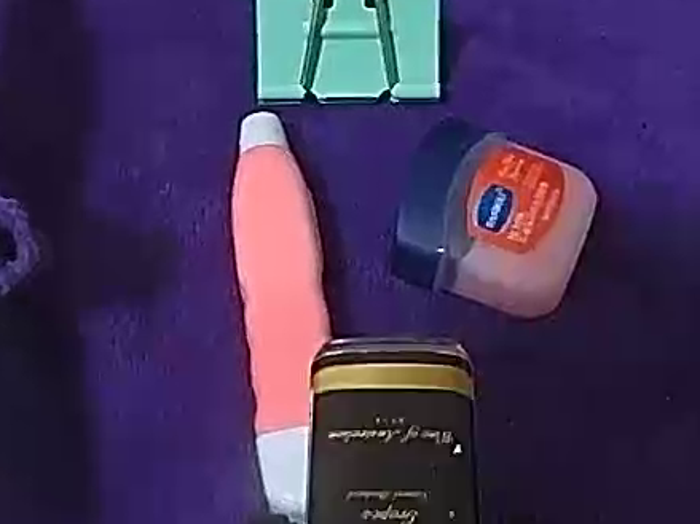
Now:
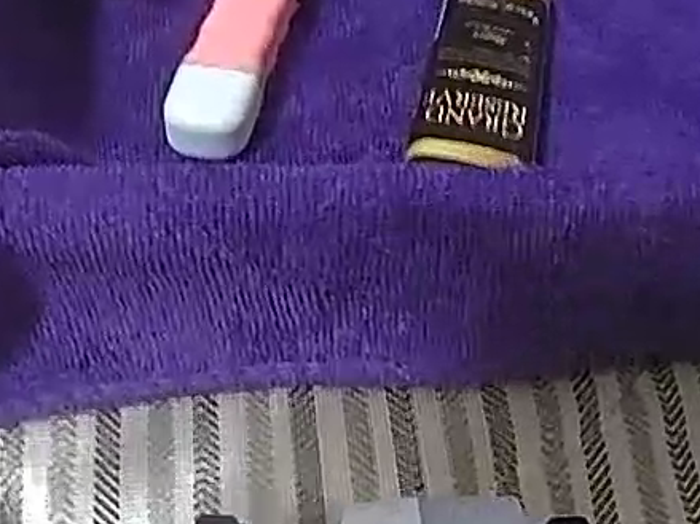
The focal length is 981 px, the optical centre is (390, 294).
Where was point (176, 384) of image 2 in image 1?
out of view
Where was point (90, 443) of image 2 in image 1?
out of view
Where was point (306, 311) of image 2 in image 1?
out of view
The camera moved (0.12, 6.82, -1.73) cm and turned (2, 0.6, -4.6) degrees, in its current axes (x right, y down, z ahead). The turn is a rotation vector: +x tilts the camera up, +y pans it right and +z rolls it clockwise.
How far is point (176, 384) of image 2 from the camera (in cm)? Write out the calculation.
In image 1: out of view, so can't triangulate
Estimated depth: about 15.5 cm
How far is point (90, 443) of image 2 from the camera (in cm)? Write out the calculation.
In image 1: out of view, so can't triangulate
Estimated depth: about 15.0 cm
